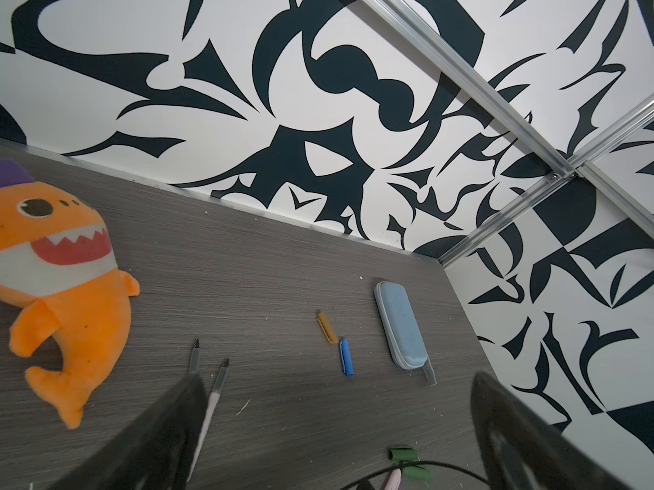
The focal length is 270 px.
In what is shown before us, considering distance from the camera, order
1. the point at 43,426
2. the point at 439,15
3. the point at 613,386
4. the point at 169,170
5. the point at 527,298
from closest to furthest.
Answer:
the point at 43,426 → the point at 439,15 → the point at 169,170 → the point at 613,386 → the point at 527,298

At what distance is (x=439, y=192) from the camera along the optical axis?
0.709 metres

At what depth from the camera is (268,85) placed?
0.428m

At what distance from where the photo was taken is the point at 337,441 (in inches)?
16.15

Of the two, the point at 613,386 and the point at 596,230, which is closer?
the point at 613,386

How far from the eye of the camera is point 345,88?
0.457 m

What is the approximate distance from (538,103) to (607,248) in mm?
374

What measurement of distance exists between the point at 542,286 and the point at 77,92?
1040 millimetres

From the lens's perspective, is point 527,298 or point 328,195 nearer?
point 328,195

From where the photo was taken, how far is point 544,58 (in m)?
0.477

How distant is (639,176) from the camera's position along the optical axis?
0.596m

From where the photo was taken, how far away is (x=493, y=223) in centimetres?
84.0

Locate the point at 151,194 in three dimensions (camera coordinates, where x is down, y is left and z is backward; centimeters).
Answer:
(-8.1, 29.8, -46.8)

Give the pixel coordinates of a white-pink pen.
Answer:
(207, 415)

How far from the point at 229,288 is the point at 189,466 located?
377mm

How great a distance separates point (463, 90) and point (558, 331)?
24.00 inches

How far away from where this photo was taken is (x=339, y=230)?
731 millimetres

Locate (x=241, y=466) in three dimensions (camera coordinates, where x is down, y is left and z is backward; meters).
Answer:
(0.244, 0.101, -0.334)
